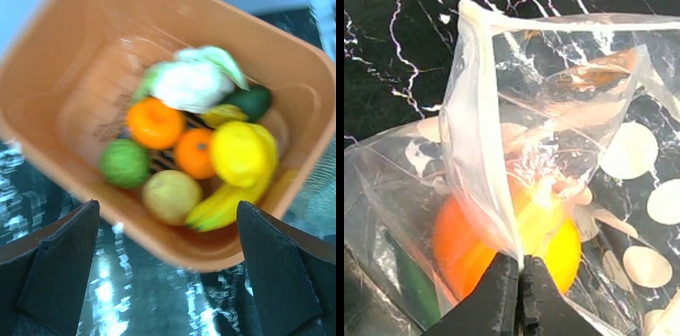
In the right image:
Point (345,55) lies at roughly 12 inches from the camera.
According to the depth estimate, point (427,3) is 13 inches from the camera.
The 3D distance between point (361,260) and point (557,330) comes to 8 inches.
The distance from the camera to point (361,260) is 11 inches.
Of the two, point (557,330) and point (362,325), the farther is point (362,325).
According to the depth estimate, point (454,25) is 13 inches from the camera.
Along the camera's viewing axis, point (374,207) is 11 inches out.
